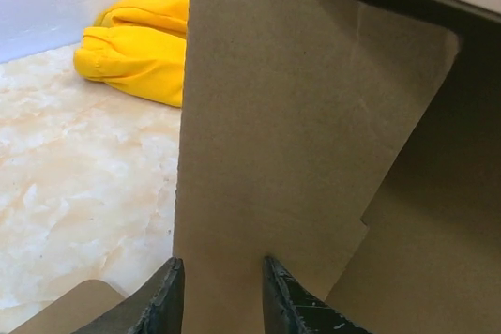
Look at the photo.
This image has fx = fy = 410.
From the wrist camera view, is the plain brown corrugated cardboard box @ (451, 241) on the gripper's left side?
No.
